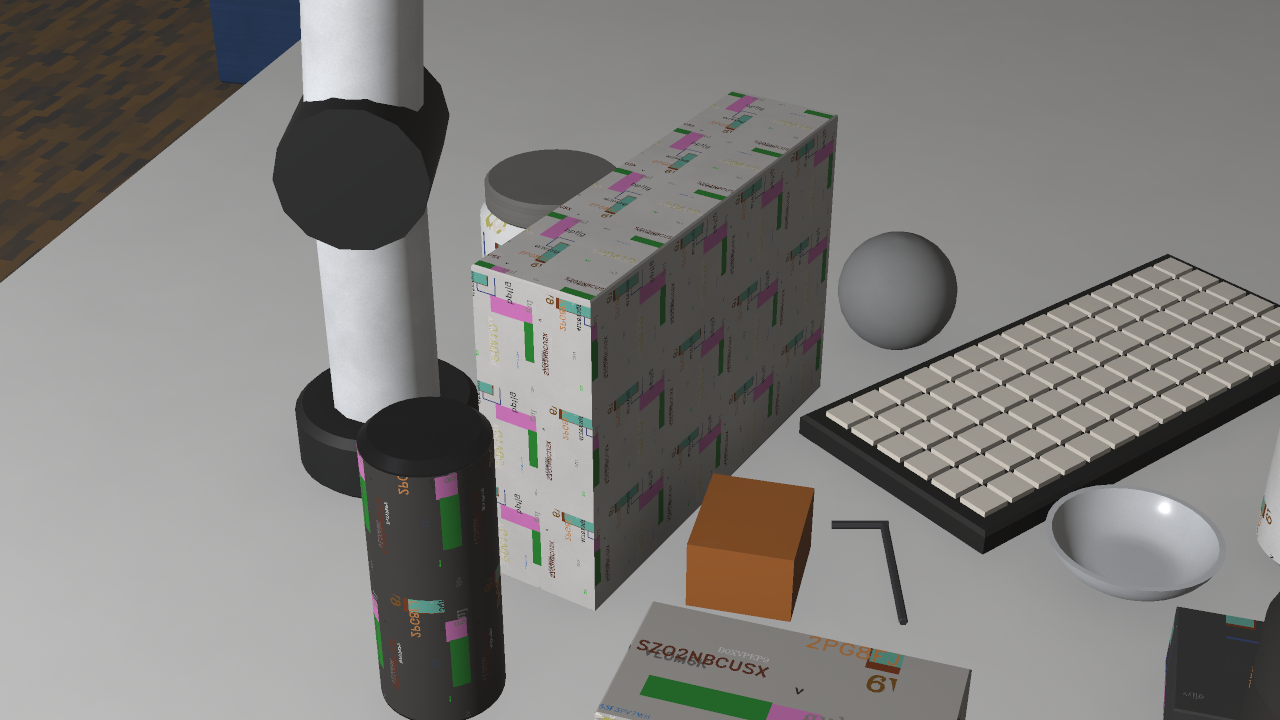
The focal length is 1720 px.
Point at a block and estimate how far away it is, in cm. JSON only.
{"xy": [749, 547], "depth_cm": 76.6}
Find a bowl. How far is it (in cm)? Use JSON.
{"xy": [1135, 542], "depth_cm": 82.0}
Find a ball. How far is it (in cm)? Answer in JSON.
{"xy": [897, 290], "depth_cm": 93.8}
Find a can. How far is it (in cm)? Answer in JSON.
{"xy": [433, 557], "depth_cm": 66.9}
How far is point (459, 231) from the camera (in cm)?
110.6
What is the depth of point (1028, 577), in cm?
80.4
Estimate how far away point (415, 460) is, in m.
0.650
